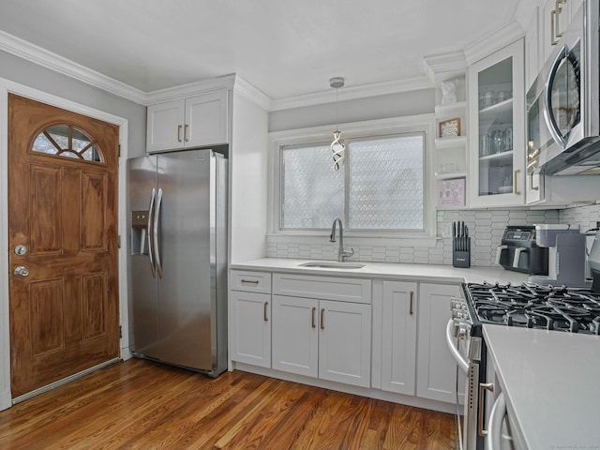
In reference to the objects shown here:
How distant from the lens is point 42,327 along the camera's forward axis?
8.24ft

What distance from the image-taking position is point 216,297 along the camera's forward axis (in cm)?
280

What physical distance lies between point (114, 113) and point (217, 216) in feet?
4.21

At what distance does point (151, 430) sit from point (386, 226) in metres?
2.25

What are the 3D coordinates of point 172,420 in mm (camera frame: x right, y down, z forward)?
(-771, 1186, 2176)

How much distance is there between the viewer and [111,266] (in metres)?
3.01

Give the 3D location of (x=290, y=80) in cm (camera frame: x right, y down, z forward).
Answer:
(-8, -120, 297)

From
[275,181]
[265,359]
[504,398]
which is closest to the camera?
[504,398]

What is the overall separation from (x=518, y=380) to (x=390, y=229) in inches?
94.6

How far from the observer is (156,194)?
291cm

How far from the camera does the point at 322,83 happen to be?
3.04m

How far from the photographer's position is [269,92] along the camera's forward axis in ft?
10.6

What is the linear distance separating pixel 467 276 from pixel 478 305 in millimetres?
933

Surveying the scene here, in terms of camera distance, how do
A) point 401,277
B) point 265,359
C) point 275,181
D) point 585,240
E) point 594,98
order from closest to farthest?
point 594,98 < point 585,240 < point 401,277 < point 265,359 < point 275,181

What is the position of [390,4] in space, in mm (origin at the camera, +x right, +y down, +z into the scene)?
(492, -1201, 1950)

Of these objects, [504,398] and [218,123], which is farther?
[218,123]

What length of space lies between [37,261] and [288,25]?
229 cm

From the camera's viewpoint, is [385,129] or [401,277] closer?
[401,277]

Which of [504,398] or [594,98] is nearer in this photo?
[504,398]

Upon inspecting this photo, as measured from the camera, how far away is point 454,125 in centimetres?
263

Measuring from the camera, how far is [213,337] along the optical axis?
9.12 feet

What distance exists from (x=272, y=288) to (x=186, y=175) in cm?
110

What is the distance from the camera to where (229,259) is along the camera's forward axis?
2930 mm
